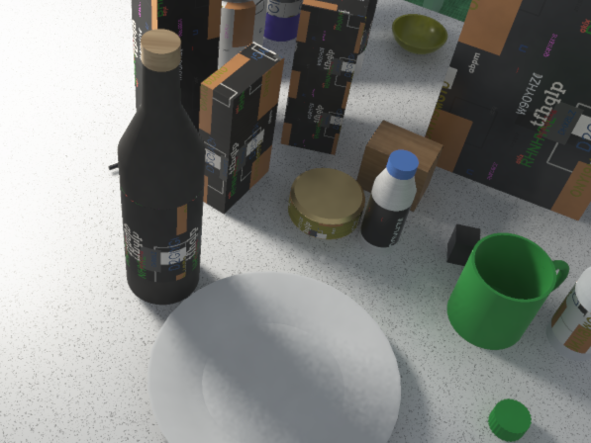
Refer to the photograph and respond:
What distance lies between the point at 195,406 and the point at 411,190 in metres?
0.31

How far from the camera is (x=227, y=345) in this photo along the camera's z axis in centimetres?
77.3

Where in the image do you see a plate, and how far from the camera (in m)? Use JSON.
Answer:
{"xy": [273, 385], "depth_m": 0.752}

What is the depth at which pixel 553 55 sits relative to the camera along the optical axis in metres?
0.81

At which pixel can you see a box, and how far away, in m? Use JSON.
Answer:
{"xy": [325, 58], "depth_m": 0.864}

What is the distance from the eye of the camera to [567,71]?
32.28 inches

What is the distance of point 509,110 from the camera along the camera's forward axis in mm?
880

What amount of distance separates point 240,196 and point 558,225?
15.00 inches

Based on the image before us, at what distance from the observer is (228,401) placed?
734 mm

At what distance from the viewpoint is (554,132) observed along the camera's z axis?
876 millimetres

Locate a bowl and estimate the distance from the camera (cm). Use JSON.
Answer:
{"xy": [419, 34], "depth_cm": 114.6}

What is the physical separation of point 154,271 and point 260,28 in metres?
0.39

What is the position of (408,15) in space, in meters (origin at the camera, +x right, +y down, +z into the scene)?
(0.162, -0.297, 1.138)

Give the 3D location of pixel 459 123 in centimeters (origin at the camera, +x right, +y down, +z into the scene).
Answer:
(19.1, -11.4, 91.9)

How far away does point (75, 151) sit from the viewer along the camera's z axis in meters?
0.92

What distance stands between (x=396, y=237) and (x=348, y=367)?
164 mm

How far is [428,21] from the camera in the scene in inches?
44.97
